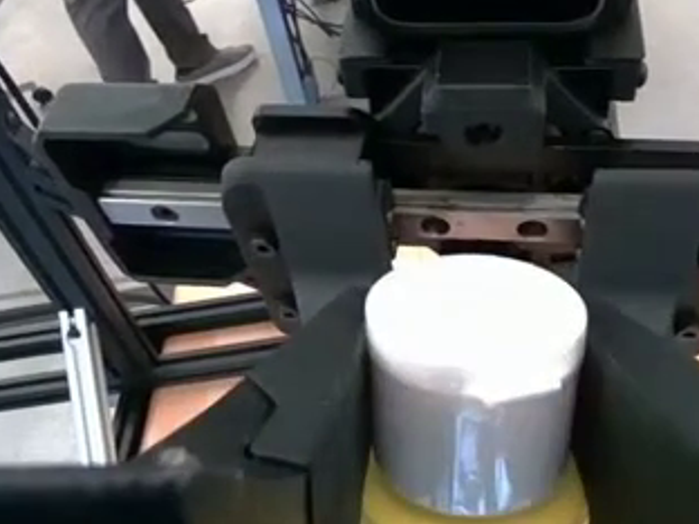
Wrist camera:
Query: To be horizontally centred in the wrist-camera photo, does the cap located at (473, 348) need to move right or left?
Result: left
Query: Looking at the gripper camera image, is the cap located at (473, 348) wider than 5cm? Reply YES or NO.
Result: NO
